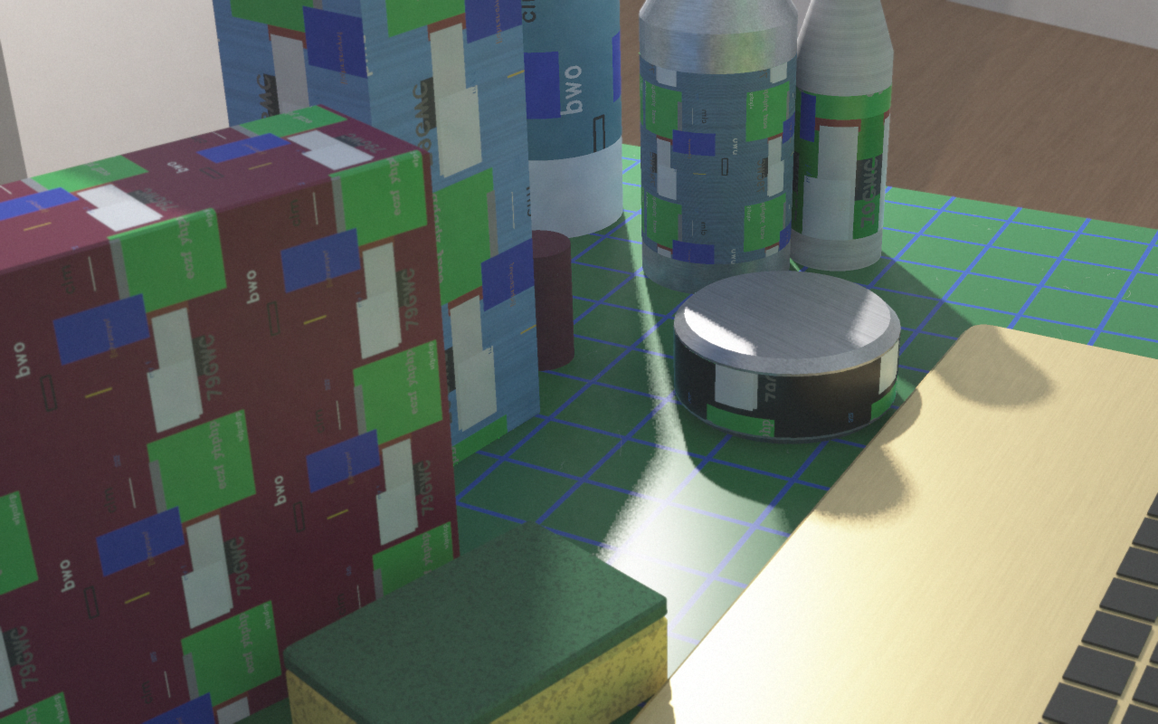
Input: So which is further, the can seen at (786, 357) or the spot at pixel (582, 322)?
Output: the spot at pixel (582, 322)
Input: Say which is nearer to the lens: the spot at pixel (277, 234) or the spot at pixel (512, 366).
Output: the spot at pixel (277, 234)
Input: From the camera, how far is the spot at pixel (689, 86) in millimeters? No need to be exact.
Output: 664 millimetres
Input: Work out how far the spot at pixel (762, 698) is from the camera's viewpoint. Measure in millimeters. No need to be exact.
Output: 442 millimetres
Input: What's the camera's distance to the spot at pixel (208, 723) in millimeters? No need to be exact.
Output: 451 millimetres
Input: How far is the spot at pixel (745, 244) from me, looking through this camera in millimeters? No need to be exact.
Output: 694 millimetres
